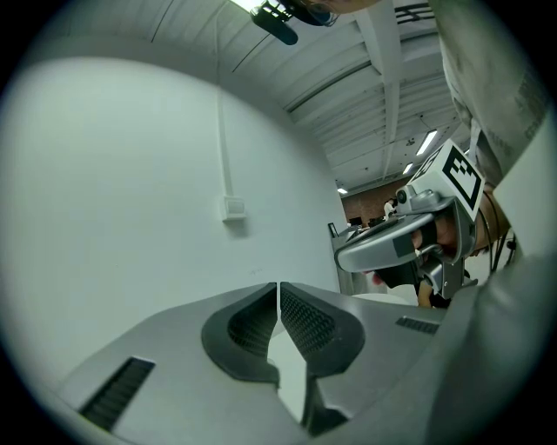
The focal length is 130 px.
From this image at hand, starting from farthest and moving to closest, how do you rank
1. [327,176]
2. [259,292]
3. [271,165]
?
[327,176]
[271,165]
[259,292]

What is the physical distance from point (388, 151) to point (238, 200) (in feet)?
11.574

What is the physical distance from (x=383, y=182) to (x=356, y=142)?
3.502 metres

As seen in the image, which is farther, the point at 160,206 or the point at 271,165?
the point at 271,165

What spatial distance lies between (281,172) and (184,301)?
81.7cm

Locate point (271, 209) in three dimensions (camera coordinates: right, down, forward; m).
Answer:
(-0.042, -0.065, 0.669)

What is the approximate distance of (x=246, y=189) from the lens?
57.4cm

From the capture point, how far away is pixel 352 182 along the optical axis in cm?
452.6

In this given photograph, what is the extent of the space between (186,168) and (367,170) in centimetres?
479.8

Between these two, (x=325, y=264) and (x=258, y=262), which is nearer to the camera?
(x=258, y=262)

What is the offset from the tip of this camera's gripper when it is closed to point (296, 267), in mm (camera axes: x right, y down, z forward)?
(89, 206, 607)

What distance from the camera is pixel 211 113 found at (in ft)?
1.634

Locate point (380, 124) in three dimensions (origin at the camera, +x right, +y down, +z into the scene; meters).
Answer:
(1.739, -1.668, 1.607)

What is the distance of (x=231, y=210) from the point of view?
44.5 centimetres

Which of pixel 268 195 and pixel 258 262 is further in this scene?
pixel 268 195

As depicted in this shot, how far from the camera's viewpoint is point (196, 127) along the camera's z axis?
428 mm

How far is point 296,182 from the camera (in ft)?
3.107

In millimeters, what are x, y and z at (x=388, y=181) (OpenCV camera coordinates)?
(4406, -1637, 4281)

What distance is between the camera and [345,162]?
287.1 centimetres

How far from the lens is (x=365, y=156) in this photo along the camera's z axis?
271.7 centimetres

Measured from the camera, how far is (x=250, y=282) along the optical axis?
0.480 m

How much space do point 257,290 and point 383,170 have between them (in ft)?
18.165

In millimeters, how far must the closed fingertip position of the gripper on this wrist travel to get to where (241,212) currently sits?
401

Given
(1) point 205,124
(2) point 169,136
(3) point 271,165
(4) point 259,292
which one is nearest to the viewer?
(4) point 259,292

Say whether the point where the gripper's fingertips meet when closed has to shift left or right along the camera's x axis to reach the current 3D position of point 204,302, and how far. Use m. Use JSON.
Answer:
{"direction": "left", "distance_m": 0.053}

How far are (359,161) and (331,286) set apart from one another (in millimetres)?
3260

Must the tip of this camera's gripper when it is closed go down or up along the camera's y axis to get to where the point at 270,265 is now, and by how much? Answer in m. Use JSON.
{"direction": "down", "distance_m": 0.146}
